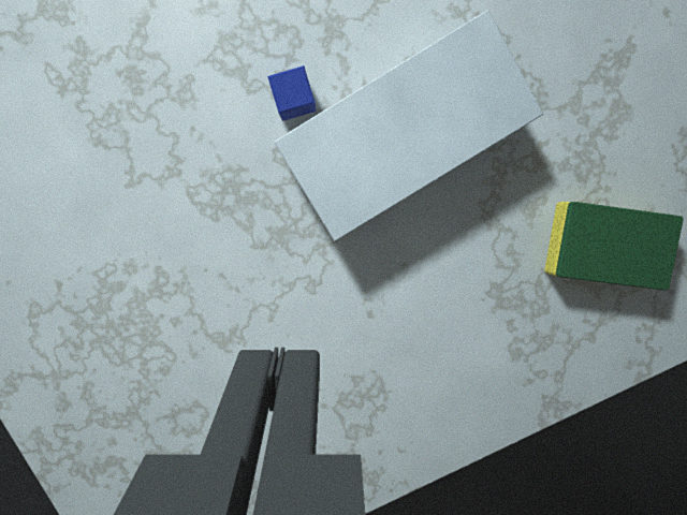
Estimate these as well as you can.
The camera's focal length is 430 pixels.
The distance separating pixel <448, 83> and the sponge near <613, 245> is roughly 8 inches.
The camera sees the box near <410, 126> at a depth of 13 inches.
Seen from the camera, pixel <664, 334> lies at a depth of 16 inches.
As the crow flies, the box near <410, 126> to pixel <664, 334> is 12 inches.
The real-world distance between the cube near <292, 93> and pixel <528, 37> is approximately 8 inches.
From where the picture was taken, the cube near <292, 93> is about 13 inches away.
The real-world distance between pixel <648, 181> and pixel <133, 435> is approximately 20 inches.
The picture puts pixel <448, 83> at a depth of 13 inches.
